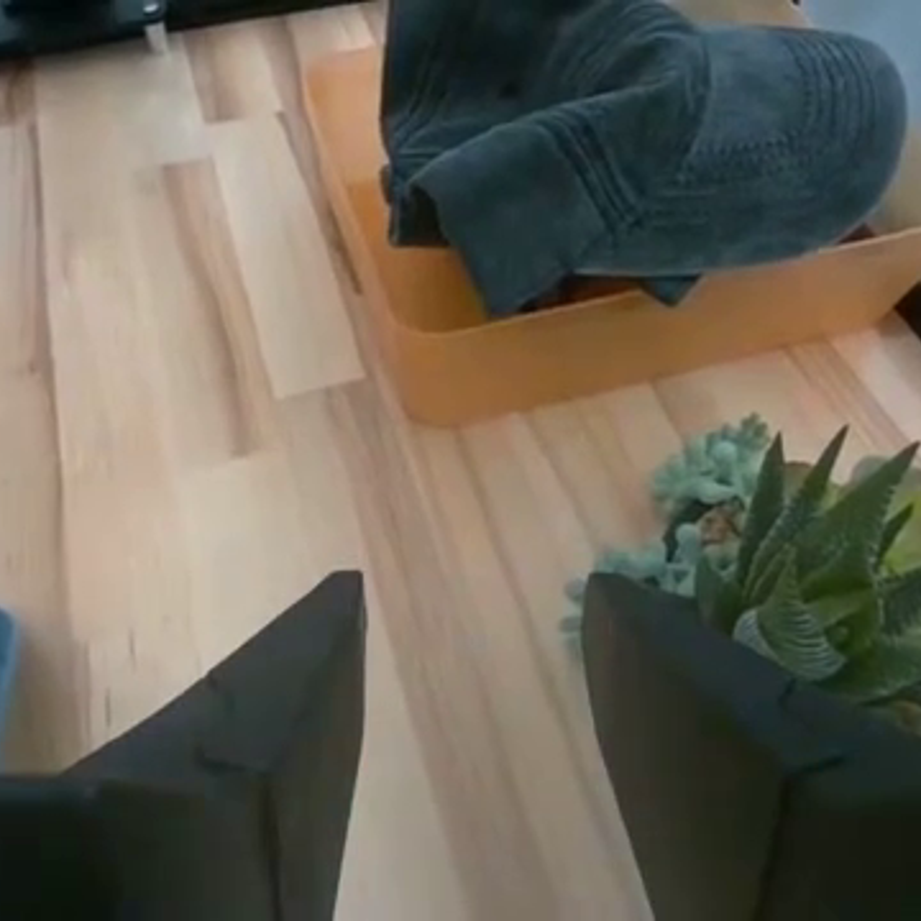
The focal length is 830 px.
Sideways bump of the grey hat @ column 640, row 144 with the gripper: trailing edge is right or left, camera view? left
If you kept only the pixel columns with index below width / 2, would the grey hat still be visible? no
